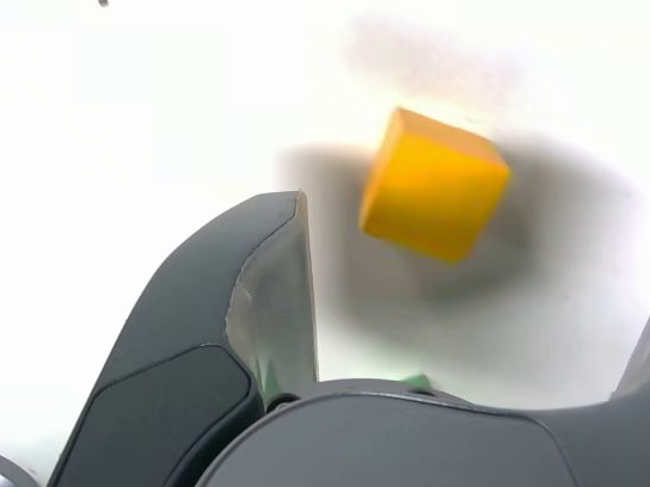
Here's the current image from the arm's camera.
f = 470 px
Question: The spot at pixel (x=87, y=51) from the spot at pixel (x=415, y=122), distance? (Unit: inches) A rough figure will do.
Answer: about 5 inches

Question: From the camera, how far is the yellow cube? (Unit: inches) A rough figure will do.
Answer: about 6 inches

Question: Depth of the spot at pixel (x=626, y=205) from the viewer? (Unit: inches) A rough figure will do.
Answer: about 8 inches

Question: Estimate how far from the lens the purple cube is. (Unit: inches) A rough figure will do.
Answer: not in this picture

